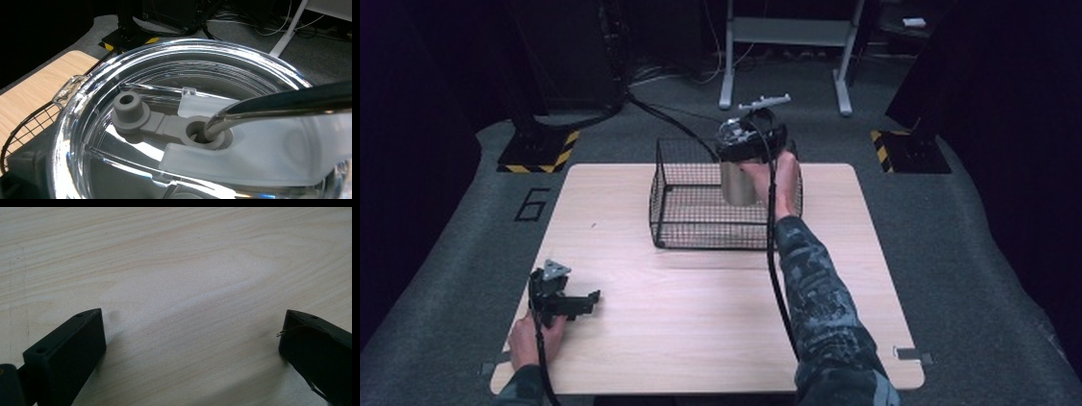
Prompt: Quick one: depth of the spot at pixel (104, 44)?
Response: 5.1ft.

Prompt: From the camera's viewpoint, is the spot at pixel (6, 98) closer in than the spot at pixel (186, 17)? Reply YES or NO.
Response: YES.

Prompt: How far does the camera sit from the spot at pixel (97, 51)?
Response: 5.0ft.

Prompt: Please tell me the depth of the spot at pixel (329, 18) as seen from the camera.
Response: 5.5ft.

